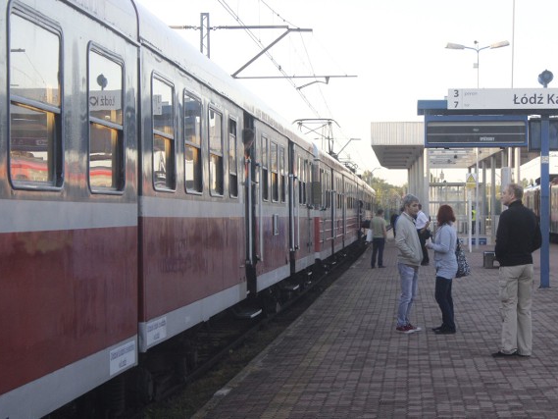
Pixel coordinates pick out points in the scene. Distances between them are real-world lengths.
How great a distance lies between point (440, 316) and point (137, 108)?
27.7ft

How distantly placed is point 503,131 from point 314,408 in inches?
438

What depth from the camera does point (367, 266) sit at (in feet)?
92.6

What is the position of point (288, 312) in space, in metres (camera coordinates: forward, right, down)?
(16.89, 0.17, 1.84)

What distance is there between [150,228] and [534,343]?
5904mm

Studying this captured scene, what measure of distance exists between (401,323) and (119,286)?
21.6ft

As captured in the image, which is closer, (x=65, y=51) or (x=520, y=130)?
(x=65, y=51)

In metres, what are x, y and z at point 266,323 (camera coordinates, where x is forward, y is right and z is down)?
(14.59, -0.20, 1.75)

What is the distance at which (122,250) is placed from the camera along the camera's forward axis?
21.5ft

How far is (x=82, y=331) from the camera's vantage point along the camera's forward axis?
572cm

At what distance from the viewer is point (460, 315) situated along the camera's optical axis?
14.5 m

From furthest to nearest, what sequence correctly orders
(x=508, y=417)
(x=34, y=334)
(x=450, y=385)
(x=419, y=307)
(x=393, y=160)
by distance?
(x=393, y=160)
(x=419, y=307)
(x=450, y=385)
(x=508, y=417)
(x=34, y=334)

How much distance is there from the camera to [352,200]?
33.0 meters

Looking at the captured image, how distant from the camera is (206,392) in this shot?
30.8 feet

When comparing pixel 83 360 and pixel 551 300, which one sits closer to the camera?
pixel 83 360

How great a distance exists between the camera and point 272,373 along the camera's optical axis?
9.52m

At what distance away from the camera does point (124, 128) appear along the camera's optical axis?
6673 millimetres

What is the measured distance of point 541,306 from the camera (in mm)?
15511

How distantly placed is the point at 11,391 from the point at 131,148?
2.56m

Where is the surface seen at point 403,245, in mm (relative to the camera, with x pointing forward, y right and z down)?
(12239, 1610, 469)

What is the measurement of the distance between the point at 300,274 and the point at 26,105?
1408 cm

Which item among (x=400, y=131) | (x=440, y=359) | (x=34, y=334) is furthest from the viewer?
(x=400, y=131)
